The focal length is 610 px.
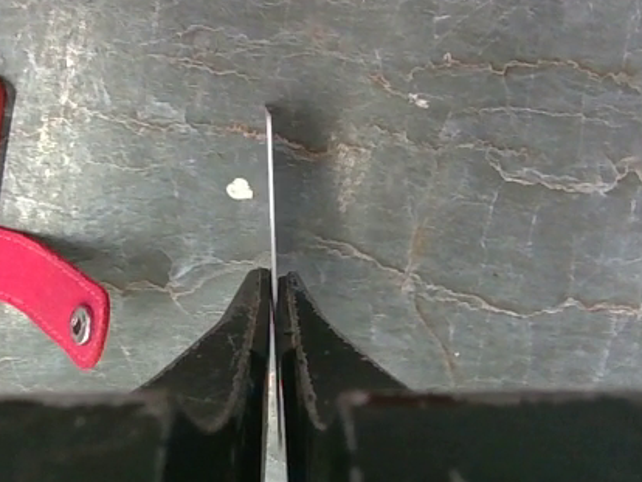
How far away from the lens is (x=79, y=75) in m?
0.159

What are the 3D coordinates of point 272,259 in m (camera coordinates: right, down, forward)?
(-0.014, 0.005, 0.177)

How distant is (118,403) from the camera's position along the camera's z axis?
0.034m

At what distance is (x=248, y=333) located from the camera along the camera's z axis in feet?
0.338

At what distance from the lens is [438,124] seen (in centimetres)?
17.1

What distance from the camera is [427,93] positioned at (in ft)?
0.553

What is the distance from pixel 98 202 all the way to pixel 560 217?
134 mm

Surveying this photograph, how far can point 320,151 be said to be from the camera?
0.170 meters

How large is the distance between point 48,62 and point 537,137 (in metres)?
0.137

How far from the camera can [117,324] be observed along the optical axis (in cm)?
17.8

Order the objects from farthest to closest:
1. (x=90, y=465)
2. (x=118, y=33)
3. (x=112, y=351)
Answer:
(x=112, y=351), (x=118, y=33), (x=90, y=465)

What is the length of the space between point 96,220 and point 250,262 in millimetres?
45

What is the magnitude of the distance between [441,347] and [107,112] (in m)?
0.120

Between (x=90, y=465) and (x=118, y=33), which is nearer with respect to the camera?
(x=90, y=465)

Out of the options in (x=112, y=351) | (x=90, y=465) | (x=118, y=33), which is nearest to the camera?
(x=90, y=465)

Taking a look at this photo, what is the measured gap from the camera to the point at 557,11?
0.545 ft

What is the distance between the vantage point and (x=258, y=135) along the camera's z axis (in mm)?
167

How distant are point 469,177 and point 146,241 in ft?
0.309

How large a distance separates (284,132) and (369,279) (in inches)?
1.97

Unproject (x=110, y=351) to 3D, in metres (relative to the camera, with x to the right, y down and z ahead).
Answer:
(-0.063, 0.033, 0.180)

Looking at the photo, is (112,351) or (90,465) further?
(112,351)

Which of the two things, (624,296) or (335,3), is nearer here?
(335,3)

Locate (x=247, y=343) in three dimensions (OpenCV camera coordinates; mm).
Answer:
(-12, 17, 99)
